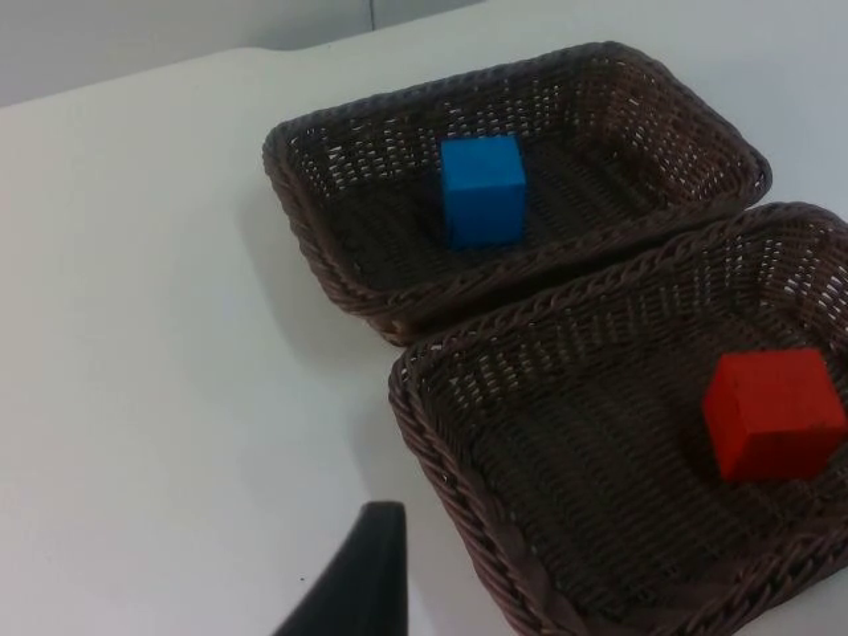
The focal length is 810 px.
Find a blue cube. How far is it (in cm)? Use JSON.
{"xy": [482, 191], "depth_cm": 50.5}
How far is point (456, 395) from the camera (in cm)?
44.4
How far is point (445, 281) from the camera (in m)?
0.45
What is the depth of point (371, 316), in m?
0.44
